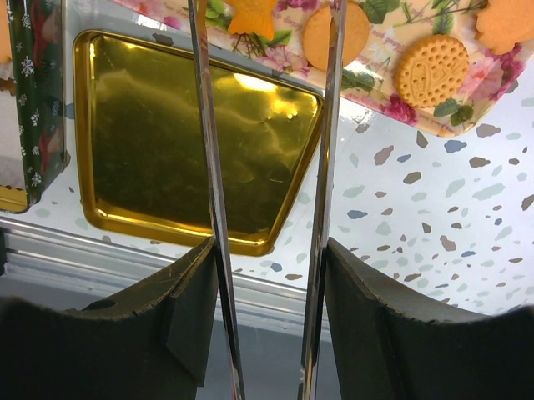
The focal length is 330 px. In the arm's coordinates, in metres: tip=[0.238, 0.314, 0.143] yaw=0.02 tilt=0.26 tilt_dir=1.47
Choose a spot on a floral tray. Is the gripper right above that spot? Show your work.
Floral tray: pixel (399, 21)
Spot straight below the gripper: (266, 128)
Gap right in the image ≈ 0.086 m
Gap up in the image ≈ 0.076 m
Image right, in the arm's axes = (cos(yaw), sin(yaw)) = (cos(0.02), sin(0.02)) = (1.000, 0.020)
Image up, in the arm's axes = (-sin(yaw), cos(yaw)) = (-0.020, 1.000)
Move = gap right × image right + gap up × image up = 0.086 × (1.000, 0.020) + 0.076 × (-0.020, 1.000) = (0.084, 0.078) m
Target = tip + move = (0.238, 0.314) + (0.084, 0.078) = (0.322, 0.392) m
Distance to move = √(0.084² + 0.078²) = 0.115 m
Lined up (within 0.02 m)? 0.115 ≥ 0.02, so no
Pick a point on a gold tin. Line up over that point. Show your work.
Gold tin: pixel (142, 162)
Spot straight below the gripper: (266, 128)
Gap right in the image ≈ -0.105 m
Gap up in the image ≈ -0.029 m
Image right, in the arm's axes = (cos(yaw), sin(yaw)) = (cos(0.02), sin(0.02)) = (1.000, 0.020)
Image up, in the arm's axes = (-sin(yaw), cos(yaw)) = (-0.020, 1.000)
Move = gap right × image right + gap up × image up = -0.105 × (1.000, 0.020) + (-0.029) × (-0.020, 1.000) = (-0.104, -0.031) m
Target = tip + move = (0.238, 0.314) + (-0.104, -0.031) = (0.134, 0.283) m
Distance to move = √((-0.104)² + (-0.031)²) = 0.109 m
Lined up before moving (within 0.02 m)? 0.109 ≥ 0.02, so no
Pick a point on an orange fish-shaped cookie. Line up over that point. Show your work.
Orange fish-shaped cookie: pixel (253, 18)
Spot straight below the gripper: (266, 128)
Gap right in the image ≈ -0.007 m
Gap up in the image ≈ 0.078 m
Image right, in the arm's axes = (cos(yaw), sin(yaw)) = (cos(0.02), sin(0.02)) = (1.000, 0.020)
Image up, in the arm's axes = (-sin(yaw), cos(yaw)) = (-0.020, 1.000)
Move = gap right × image right + gap up × image up = -0.007 × (1.000, 0.020) + 0.078 × (-0.020, 1.000) = (-0.009, 0.078) m
Target = tip + move = (0.238, 0.314) + (-0.009, 0.078) = (0.229, 0.392) m
Distance to move = √((-0.009)² + 0.078²) = 0.079 m
Lined up before moving (within 0.02 m)? 0.079 ≥ 0.02, so no
